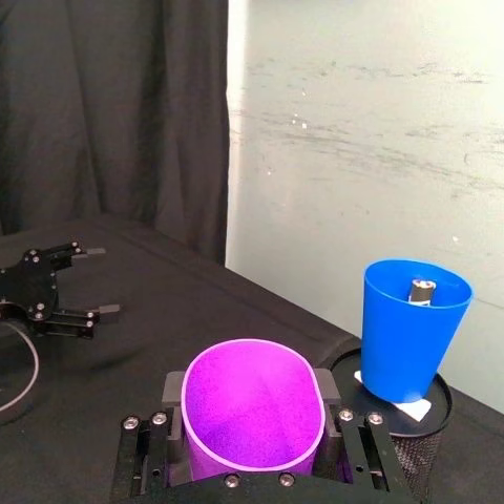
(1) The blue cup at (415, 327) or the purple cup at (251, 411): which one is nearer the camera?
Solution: The purple cup
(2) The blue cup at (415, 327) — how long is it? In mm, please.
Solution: Approx. 93 mm
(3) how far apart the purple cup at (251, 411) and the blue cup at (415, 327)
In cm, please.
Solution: Approx. 12.5 cm
